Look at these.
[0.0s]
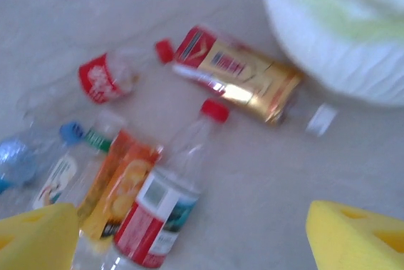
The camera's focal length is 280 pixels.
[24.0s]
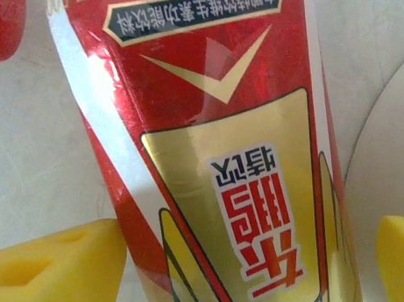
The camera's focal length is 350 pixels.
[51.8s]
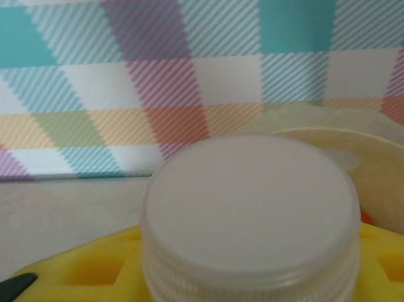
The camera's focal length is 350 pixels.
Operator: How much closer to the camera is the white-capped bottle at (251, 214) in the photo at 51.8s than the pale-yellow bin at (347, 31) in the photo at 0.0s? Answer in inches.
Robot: 2.9
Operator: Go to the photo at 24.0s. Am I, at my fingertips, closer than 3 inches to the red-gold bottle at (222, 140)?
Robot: yes
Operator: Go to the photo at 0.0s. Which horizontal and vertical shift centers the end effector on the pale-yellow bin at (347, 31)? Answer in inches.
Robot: 3.0 to the right, then 1.9 up
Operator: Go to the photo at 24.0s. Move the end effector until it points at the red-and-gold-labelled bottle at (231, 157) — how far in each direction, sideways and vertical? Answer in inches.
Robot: 0.2 to the left, then 1.1 up
